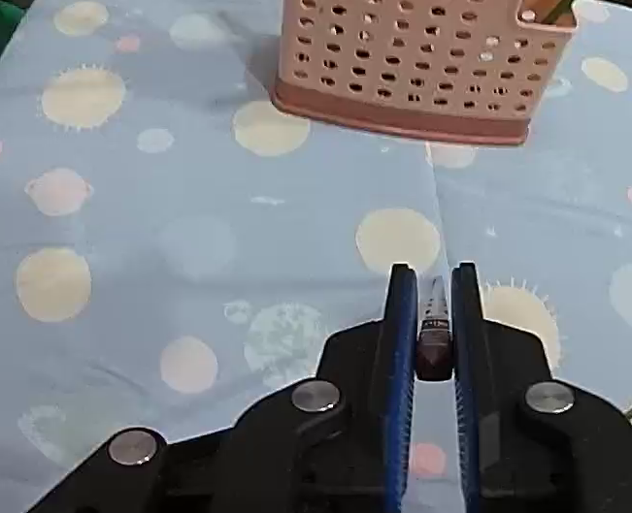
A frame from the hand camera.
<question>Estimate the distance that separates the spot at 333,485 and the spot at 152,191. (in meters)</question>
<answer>roughly 0.305 meters</answer>
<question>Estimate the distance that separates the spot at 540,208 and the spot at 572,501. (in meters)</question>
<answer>roughly 0.340 meters</answer>
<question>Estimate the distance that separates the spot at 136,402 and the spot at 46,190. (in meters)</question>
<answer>roughly 0.145 meters</answer>
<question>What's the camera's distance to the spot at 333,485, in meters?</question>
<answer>roughly 0.077 meters</answer>
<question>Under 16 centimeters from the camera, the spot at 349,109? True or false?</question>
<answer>false</answer>
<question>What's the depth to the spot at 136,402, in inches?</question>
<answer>roughly 11.4 inches</answer>
